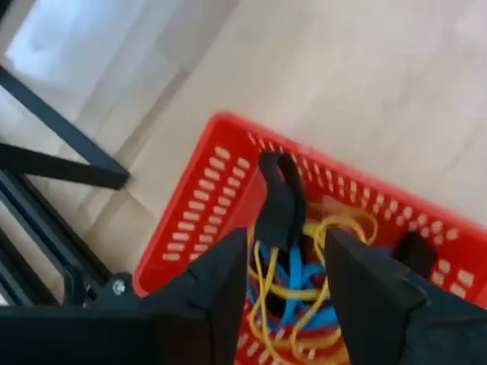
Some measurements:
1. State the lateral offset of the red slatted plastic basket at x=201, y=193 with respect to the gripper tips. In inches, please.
left: 1.7 in
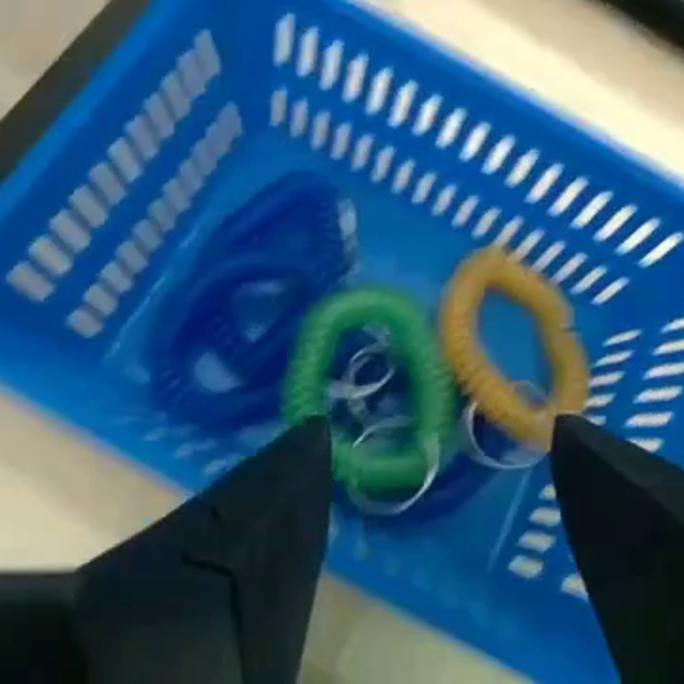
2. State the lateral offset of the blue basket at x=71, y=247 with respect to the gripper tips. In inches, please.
left: 3.3 in
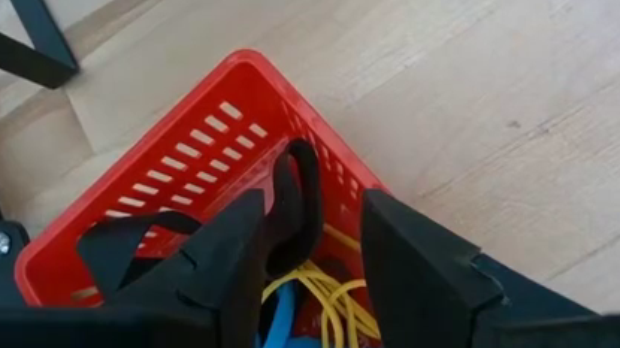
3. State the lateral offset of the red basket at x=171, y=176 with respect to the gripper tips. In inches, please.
left: 1.8 in
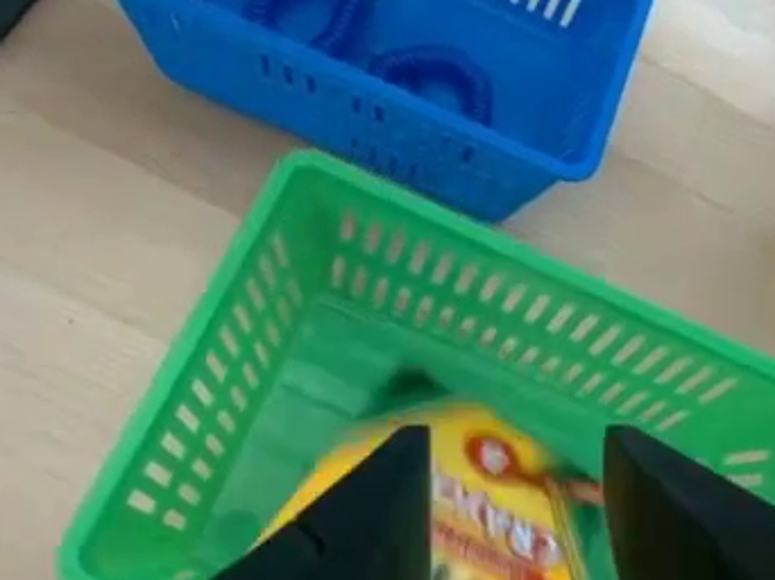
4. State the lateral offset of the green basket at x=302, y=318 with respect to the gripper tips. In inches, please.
left: 2.3 in
